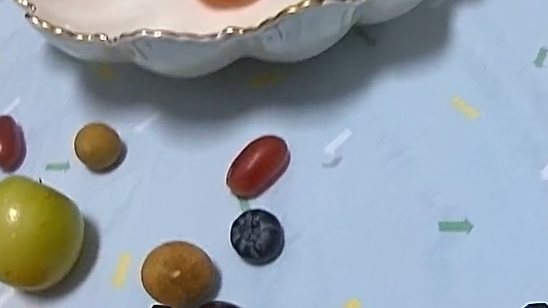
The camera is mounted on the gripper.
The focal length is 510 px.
**Question:** Depth of the green apple at 29,225 from the viewer? (in cm)
**Answer:** 16.7 centimeters.

**Question:** What is the direct line distance between the blueberry at 257,233 and the light blue cloth at 484,108? (in cm)
**Answer:** 12.2 centimeters.

**Question:** Camera distance of the blueberry at 257,233? (in cm)
**Answer:** 19.4 centimeters.

**Question:** Find the true width of the blueberry at 257,233. (in cm)
**Answer:** 2.2 centimeters.

